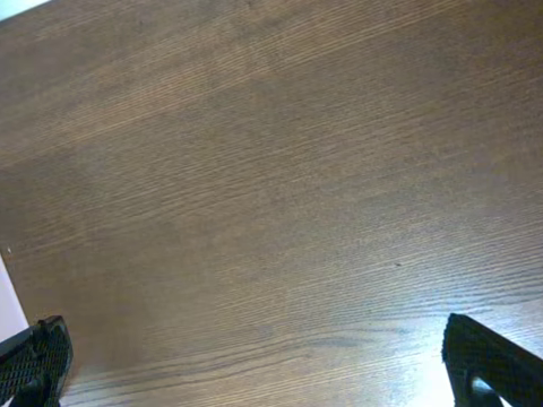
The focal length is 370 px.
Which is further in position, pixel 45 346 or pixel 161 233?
pixel 161 233

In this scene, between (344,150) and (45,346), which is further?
(344,150)

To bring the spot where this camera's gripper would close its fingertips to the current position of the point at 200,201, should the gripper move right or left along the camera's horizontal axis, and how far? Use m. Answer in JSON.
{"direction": "left", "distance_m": 0.064}

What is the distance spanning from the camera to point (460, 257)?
347mm

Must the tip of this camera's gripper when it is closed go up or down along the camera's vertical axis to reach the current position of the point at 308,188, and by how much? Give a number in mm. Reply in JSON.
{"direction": "up", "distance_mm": 49}

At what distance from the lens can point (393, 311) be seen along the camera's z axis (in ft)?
1.157

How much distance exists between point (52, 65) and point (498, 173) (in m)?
0.448

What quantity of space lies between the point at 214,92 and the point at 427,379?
13.41 inches

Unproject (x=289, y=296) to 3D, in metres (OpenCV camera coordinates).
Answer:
(0.016, 0.090, 0.358)

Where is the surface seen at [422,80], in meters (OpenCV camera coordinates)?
(0.138, -0.113, 0.345)

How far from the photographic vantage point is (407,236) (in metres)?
0.350

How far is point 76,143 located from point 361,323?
338 millimetres

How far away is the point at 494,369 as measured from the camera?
0.256 ft

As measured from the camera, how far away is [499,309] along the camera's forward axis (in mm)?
347

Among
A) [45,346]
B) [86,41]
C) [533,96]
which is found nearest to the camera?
[45,346]

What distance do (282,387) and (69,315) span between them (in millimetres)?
232

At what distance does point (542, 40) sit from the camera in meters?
0.338

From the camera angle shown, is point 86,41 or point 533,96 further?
point 86,41

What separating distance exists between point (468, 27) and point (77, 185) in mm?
406

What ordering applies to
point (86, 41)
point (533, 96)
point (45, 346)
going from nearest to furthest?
1. point (45, 346)
2. point (533, 96)
3. point (86, 41)

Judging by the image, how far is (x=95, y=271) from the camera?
36.9cm

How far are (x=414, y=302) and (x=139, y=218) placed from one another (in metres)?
0.278

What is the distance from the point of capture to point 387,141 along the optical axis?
13.70 inches

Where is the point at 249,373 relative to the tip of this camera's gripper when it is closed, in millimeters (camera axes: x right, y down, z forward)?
(-16, 134, 268)

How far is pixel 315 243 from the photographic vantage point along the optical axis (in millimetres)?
355

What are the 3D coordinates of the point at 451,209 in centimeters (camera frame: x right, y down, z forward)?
(16.5, 0.6, 34.6)

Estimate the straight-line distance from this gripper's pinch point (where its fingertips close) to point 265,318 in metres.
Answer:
0.277
